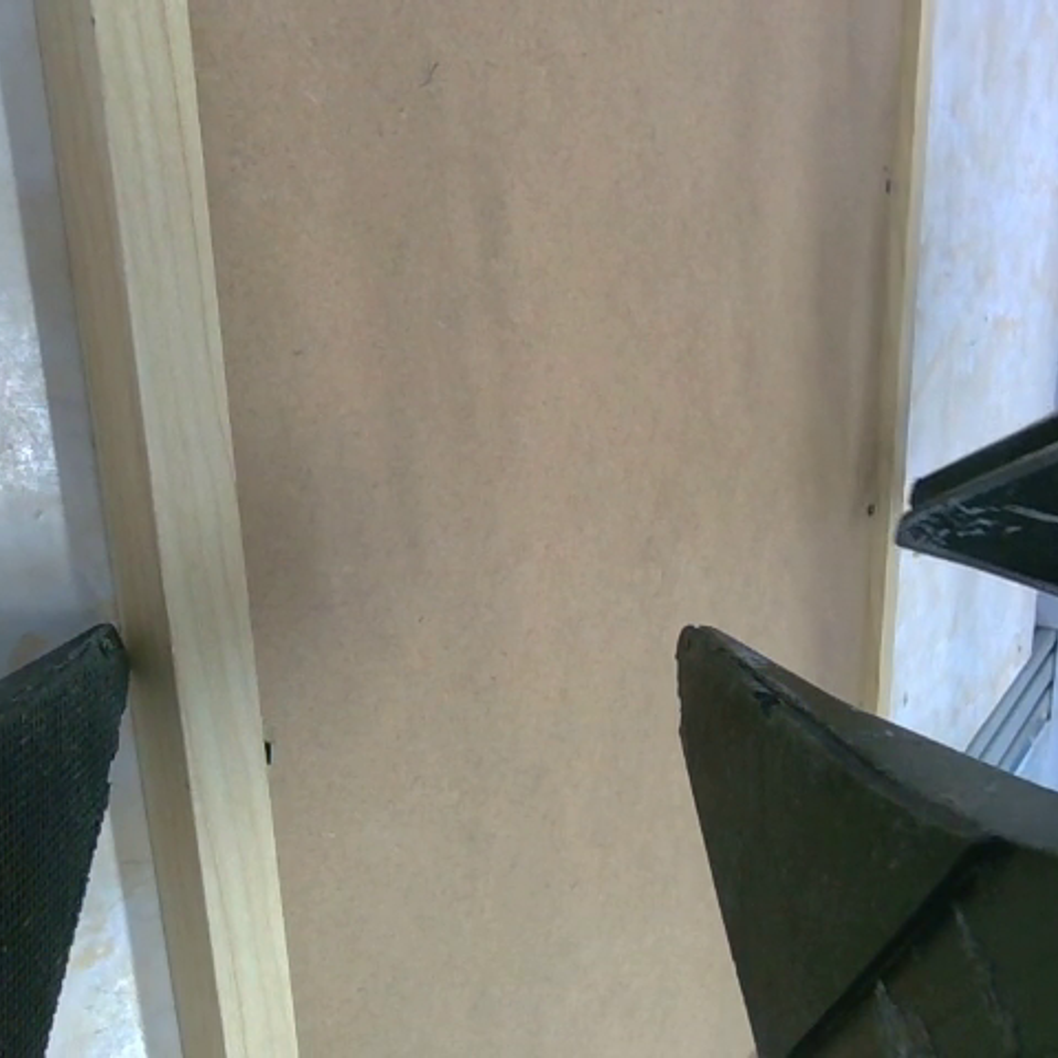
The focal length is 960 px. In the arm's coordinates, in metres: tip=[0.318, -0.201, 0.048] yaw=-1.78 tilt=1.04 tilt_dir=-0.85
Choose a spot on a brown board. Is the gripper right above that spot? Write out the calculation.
Brown board: at (549, 199)
Where the gripper would land: (286, 625)
Error right in the image ≈ 0.070 m
Error up in the image ≈ 0.083 m
Image right, in the arm's axes = (cos(yaw), sin(yaw)) = (cos(-1.78), sin(-1.78)) = (-0.208, -0.978)
Image up, in the arm's axes = (-sin(yaw), cos(yaw)) = (0.978, -0.208)
Move = error right · image right + error up · image up = 0.070 · (-0.208, -0.978) + 0.083 · (0.978, -0.208) = (0.067, -0.086) m
Target = tip + move = (0.318, -0.201) + (0.067, -0.086) = (0.385, -0.287) m
Length of the move = √(0.067² + (-0.086)²) = 0.109 m
Lined up (within 0.02 m)? 0.109 ≥ 0.02, so no
